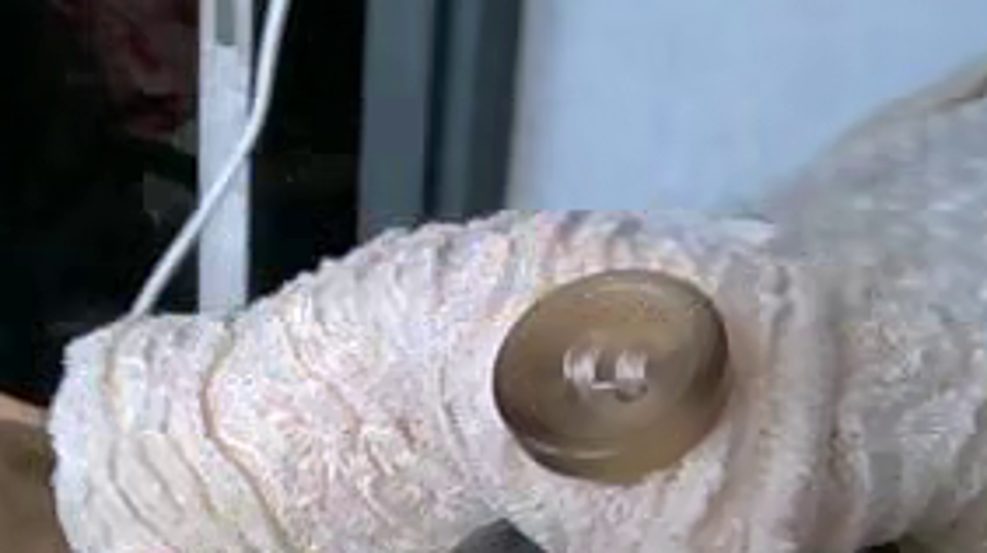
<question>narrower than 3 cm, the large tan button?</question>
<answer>Yes</answer>
